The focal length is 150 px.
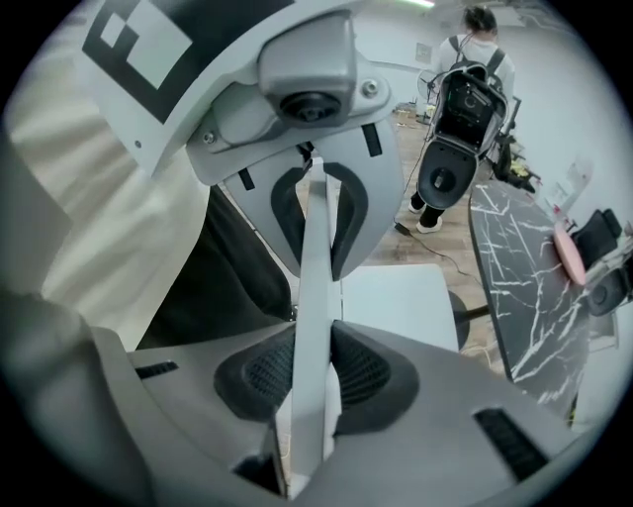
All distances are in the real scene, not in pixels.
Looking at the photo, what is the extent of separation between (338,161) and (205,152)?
5.25 inches

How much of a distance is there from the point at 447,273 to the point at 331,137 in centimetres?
119.8

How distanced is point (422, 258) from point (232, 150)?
1179mm

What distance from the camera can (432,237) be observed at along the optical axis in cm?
102.8

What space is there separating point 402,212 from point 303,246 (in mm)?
1338

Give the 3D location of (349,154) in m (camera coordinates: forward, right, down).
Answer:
(0.112, 0.026, -0.081)

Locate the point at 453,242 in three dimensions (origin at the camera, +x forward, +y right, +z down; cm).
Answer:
(98.1, 109.6, -7.7)

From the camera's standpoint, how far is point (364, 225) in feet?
0.38

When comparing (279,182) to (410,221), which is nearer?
(279,182)

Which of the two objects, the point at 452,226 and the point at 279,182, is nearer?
the point at 279,182

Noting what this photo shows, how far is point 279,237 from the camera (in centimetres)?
12.0

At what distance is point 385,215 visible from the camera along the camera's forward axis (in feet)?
0.38

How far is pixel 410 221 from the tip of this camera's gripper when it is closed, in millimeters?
1318

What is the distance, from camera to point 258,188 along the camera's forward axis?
4.43 inches

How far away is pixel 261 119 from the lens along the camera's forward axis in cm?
11.0

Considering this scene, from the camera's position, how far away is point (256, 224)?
0.383 ft

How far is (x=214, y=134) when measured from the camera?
4.40 inches

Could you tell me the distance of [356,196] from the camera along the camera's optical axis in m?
0.11

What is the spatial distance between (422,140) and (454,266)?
254.4 cm

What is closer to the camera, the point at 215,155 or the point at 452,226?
the point at 215,155

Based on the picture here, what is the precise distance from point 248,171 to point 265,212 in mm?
40

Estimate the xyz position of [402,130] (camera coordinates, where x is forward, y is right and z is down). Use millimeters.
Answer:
(2265, 1645, -2400)

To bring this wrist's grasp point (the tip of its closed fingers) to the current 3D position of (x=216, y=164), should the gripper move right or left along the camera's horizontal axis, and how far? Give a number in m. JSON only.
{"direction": "left", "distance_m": 0.090}

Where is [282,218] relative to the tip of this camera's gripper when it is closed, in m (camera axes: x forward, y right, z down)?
(0.010, -0.022, -0.080)
